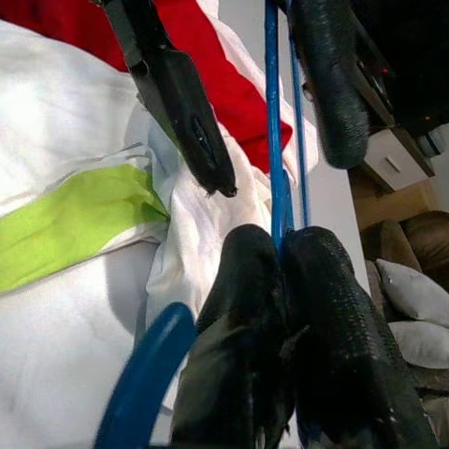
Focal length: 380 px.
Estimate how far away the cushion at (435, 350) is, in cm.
125.5
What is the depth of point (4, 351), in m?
0.203
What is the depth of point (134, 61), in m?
0.140
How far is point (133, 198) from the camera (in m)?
0.278
